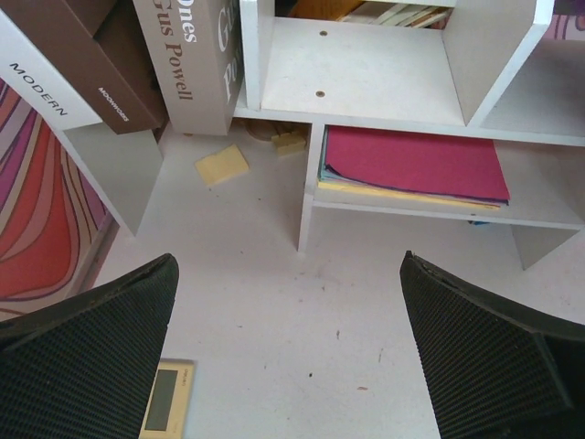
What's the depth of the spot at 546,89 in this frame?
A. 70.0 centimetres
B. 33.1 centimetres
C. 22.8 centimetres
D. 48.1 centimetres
B. 33.1 centimetres

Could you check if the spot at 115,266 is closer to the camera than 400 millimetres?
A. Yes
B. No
B. No

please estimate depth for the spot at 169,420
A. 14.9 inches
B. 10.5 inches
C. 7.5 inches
A. 14.9 inches

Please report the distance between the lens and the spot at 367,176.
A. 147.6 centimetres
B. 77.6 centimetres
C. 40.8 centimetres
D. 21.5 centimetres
C. 40.8 centimetres

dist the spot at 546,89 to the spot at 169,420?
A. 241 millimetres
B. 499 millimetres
B. 499 millimetres

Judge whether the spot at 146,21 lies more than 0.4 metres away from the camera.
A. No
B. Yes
A. No

